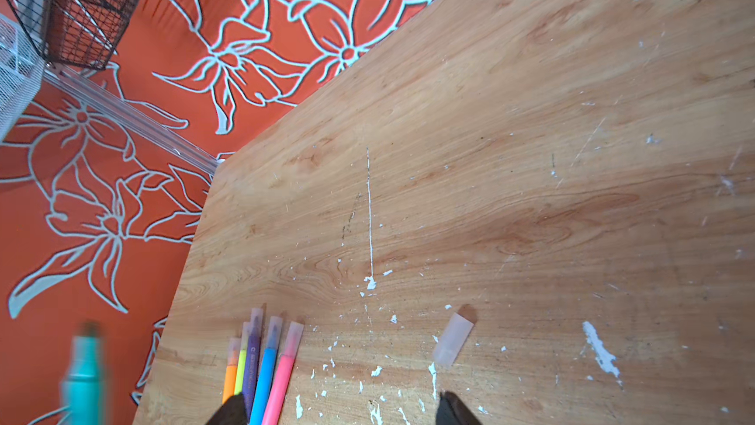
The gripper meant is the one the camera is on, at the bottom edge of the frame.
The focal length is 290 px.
To be in line with the orange pen at (233, 340), the fingertips should slide 14.8 centimetres left.
The distance from the fingertips to the purple pen at (257, 317) is 32.9 centimetres.
Measured along the approach axis, the fingertips are short of the pink pen at (295, 331) by 19.3 centimetres.
The blue pen at (268, 360) sits 27.6 centimetres from the gripper's fingertips.
Only counting the approach direction, the orange pen at (233, 340) is forward of the fingertip plane by 24.9 centimetres.
The side of the gripper that the pink pen at (295, 331) is on is the left.
